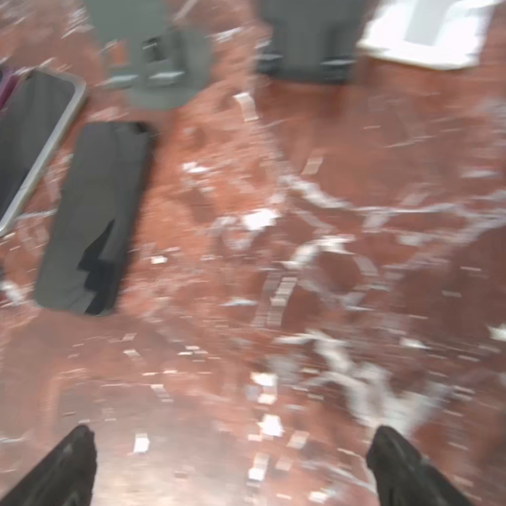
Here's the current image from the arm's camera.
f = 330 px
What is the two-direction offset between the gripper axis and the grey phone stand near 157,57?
4.9cm to the left, then 9.7cm up
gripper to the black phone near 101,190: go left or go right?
left
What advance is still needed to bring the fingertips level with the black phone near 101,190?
19.4cm
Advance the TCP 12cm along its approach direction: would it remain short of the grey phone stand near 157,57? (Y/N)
Y
